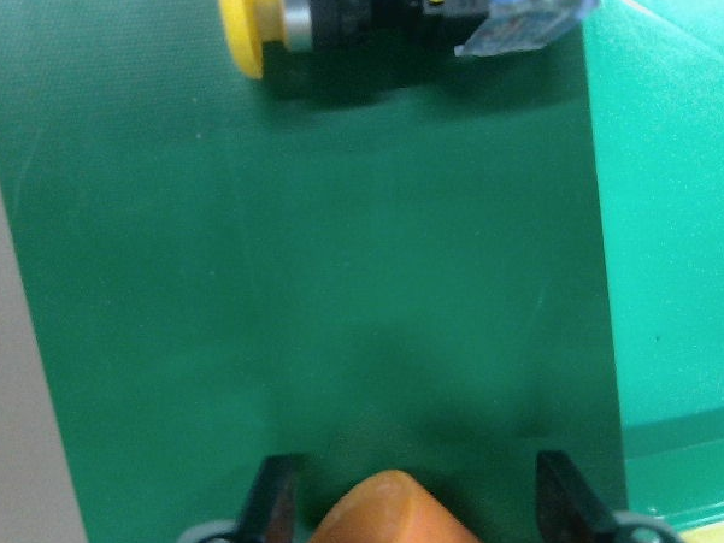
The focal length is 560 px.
The spot at (704, 223) closer than 10 cm to the lens? Answer: No
Which one's further back, the spot at (164, 414) or the spot at (606, 59)? Answer: The spot at (606, 59)
How much distance separates the camera from the spot at (612, 446)? Measure in cm. Roughly is fine. Answer: ~16 cm
